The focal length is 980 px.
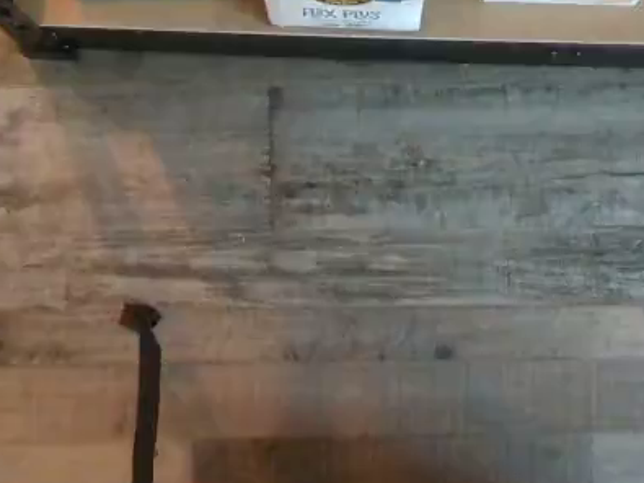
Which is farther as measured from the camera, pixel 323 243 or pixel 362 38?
pixel 323 243

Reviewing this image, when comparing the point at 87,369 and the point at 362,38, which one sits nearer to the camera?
the point at 362,38

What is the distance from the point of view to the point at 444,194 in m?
0.89

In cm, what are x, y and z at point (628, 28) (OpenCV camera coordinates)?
(26.0, -18.0, 81.6)

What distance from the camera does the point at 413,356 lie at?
87.6 cm

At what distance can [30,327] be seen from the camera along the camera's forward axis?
0.90 metres

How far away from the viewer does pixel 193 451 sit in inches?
34.63

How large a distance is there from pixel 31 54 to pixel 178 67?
128 millimetres

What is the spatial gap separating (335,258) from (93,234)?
0.22 m

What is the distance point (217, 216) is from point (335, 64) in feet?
0.58

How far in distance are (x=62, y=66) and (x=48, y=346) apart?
0.25 m

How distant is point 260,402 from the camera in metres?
0.88

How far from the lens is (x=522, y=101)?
893 mm

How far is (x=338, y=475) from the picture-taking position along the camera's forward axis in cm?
86.9

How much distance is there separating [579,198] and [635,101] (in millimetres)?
105

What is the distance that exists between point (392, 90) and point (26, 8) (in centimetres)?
31.6

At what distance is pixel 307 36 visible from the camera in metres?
0.83

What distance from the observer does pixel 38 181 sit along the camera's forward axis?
0.91 meters

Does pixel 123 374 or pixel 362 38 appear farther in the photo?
pixel 123 374

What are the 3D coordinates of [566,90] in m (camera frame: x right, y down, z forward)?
(0.226, -0.139, 0.892)

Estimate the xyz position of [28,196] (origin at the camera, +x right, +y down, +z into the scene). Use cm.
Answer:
(-26.1, -4.0, 91.0)
